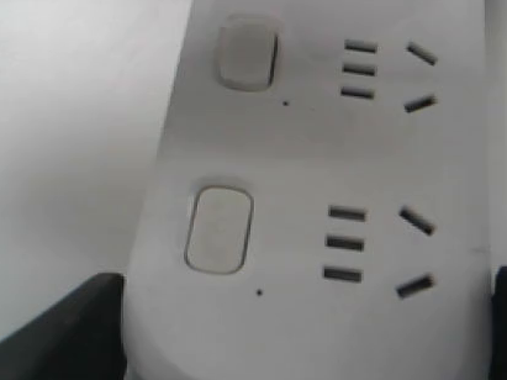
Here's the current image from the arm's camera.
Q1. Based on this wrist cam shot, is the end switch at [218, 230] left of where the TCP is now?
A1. yep

